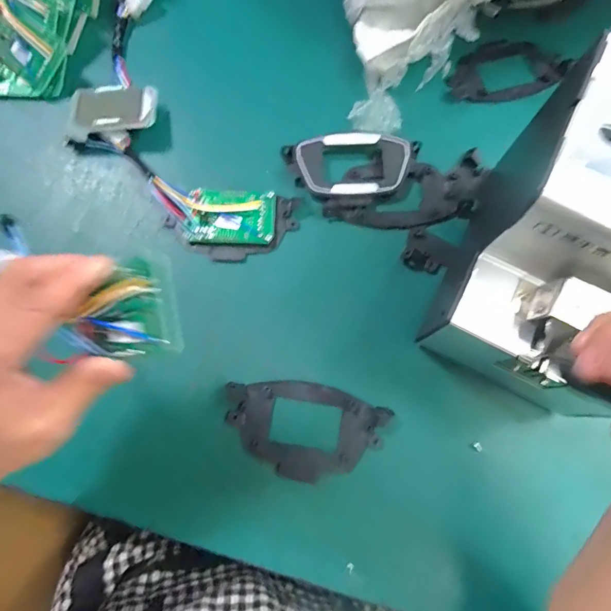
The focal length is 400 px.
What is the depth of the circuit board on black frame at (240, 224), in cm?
33.6
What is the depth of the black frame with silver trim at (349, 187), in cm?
35.3
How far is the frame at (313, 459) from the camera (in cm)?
30.1
